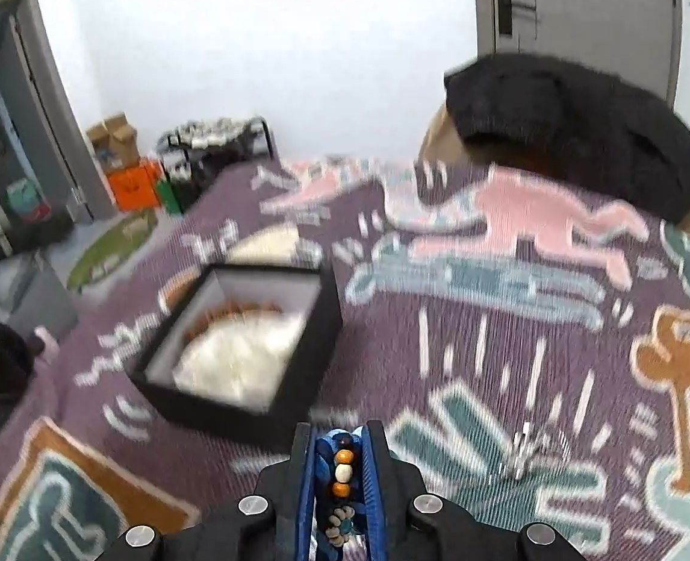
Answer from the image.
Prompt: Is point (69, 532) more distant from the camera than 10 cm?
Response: Yes

